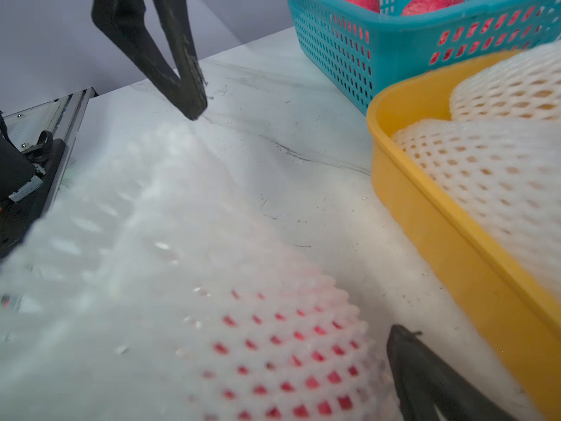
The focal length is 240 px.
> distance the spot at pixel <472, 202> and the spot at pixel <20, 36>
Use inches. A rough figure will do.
Roughly 27 in.
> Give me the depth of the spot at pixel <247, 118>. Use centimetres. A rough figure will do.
Roughly 31 cm.
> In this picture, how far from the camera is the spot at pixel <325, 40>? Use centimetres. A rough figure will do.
Roughly 28 cm.
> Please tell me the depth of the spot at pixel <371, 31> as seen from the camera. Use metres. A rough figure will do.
Roughly 0.18 m.
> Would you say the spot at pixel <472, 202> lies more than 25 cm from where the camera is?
No.
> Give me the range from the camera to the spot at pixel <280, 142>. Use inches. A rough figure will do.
Roughly 11 in.
